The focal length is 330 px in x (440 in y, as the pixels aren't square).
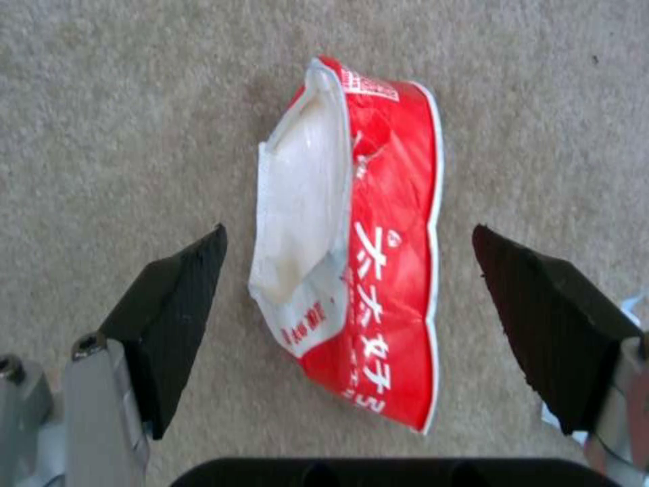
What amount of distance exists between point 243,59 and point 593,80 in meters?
0.29

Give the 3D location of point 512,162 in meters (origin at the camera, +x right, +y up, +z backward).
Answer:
(0.130, 0.043, -0.228)

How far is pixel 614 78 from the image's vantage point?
28.1 cm

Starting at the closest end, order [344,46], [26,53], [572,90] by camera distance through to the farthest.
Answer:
1. [26,53]
2. [344,46]
3. [572,90]

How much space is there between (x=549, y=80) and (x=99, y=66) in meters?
0.30

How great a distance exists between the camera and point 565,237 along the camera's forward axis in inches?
9.35

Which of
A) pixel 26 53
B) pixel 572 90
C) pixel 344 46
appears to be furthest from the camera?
pixel 572 90

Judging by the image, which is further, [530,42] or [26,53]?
[530,42]

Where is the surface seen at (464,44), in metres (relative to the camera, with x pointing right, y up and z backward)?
(0.096, 0.105, -0.227)

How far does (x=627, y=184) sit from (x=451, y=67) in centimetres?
18.0

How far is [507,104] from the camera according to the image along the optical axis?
23.4cm

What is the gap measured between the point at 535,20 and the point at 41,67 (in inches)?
12.62

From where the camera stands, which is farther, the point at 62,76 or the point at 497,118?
the point at 497,118

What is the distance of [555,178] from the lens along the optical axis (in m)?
0.24

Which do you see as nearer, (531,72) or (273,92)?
(273,92)

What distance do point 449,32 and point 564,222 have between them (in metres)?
0.13

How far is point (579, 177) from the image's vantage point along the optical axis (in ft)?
0.82

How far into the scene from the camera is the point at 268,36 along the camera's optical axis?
0.589ft

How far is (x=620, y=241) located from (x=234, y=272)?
11.60 inches

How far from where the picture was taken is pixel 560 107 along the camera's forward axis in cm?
25.3

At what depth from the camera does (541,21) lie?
25.8cm

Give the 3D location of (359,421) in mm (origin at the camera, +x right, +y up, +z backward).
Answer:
(17, -70, -172)

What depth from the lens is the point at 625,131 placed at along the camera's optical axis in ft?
0.91
